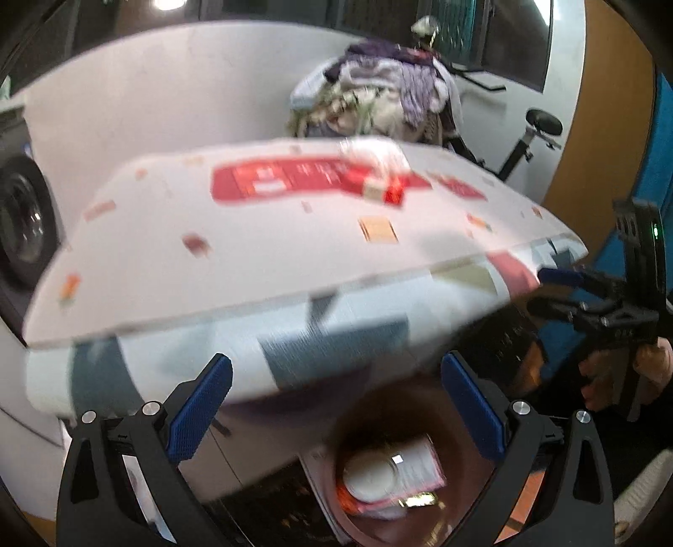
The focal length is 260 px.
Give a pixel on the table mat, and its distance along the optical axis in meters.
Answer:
(252, 252), 0.241 meters

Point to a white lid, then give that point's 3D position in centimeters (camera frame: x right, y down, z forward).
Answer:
(370, 474), at (6.0, 32.2, 33.6)

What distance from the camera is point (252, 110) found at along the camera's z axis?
0.996 m

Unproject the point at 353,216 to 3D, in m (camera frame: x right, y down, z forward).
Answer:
(0.023, -0.077, 0.309)

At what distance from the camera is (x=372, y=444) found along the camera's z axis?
15.41 inches

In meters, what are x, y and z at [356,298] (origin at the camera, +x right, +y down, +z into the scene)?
(0.019, 0.015, 0.215)

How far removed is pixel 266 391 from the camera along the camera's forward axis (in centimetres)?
16.3

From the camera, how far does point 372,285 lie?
0.227m

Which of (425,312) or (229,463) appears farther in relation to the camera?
(229,463)

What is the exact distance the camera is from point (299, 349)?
178mm

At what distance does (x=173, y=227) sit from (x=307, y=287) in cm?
18.5

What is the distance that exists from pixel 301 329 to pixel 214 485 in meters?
0.553

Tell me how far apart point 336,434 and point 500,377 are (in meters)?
0.719

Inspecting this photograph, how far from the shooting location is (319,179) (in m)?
0.389

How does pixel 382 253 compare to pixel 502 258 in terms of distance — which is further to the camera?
pixel 502 258

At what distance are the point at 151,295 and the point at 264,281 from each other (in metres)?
0.105

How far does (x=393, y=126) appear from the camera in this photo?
2.694 ft

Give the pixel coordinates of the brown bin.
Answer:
(458,496)

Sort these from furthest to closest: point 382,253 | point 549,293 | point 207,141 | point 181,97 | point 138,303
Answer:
point 207,141, point 181,97, point 382,253, point 138,303, point 549,293

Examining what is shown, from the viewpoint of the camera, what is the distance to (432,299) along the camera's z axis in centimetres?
22.7
